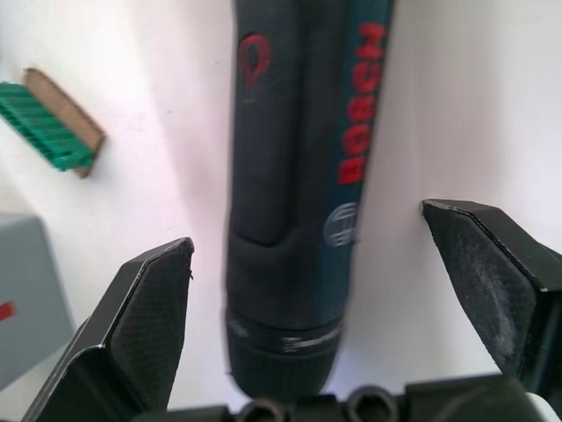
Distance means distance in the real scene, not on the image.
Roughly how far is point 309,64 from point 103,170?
113mm

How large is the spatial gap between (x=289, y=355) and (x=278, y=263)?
0.089ft

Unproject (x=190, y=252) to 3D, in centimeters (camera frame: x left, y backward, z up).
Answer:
(2.9, -10.9, -1.4)

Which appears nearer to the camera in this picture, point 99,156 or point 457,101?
point 457,101

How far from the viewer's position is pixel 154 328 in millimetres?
76

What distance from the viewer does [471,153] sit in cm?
9.6

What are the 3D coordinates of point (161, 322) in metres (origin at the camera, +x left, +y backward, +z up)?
(0.028, -0.080, -0.027)

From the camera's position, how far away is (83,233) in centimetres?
16.3

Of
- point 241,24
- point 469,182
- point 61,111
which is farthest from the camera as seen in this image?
point 61,111

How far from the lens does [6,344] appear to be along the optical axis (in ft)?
0.535

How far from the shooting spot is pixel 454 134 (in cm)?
9.6

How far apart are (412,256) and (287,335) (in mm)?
46

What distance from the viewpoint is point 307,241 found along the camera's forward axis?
0.269 ft

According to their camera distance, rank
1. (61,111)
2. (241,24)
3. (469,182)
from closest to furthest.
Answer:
(241,24), (469,182), (61,111)

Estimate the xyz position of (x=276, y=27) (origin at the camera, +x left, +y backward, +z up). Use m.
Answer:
(0.001, -0.068, 0.036)

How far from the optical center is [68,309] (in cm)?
18.7

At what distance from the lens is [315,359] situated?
0.309 feet

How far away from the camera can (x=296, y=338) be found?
0.091 meters

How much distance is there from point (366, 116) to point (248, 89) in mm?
27

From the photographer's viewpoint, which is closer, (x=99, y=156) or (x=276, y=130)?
(x=276, y=130)

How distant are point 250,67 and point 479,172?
0.232 feet

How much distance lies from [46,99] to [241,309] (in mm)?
117

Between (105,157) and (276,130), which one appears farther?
(105,157)
